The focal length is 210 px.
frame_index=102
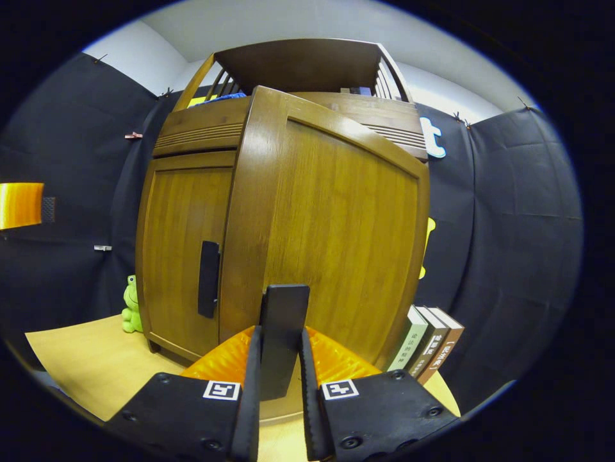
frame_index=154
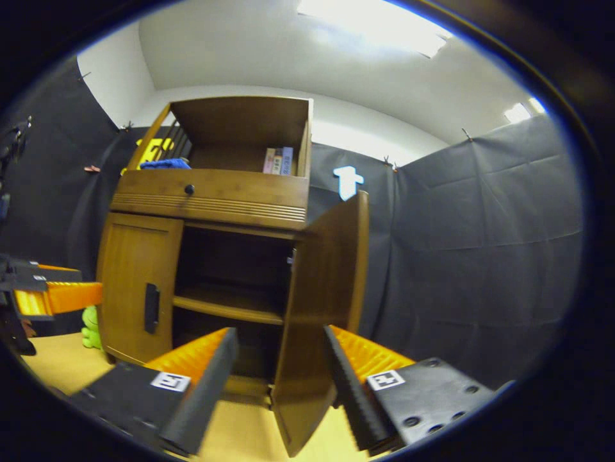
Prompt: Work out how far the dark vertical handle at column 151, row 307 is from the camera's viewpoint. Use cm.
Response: I'd say 34.0cm.

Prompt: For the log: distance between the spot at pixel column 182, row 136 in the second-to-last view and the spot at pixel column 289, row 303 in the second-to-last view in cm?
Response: Around 44.3cm.

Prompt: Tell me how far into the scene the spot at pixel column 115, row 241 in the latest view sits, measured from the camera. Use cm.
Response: Estimated at 37.3cm.

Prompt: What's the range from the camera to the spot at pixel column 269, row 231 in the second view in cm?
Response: I'd estimate 45.3cm.

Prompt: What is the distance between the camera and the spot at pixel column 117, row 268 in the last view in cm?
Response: It's 36.1cm away.

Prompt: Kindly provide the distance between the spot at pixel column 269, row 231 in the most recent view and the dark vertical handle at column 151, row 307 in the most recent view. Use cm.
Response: Roughly 35.3cm in a straight line.

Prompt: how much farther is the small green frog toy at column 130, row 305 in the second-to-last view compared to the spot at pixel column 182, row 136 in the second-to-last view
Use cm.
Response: My estimate is 8.1cm.

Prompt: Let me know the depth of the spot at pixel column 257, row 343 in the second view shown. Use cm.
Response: Around 74.6cm.

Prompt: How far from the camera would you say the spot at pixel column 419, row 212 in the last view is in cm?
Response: Close to 98.5cm.

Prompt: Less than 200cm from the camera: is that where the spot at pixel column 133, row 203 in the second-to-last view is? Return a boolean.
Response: true

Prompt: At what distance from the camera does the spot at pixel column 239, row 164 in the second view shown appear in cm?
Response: The depth is 88.3cm.

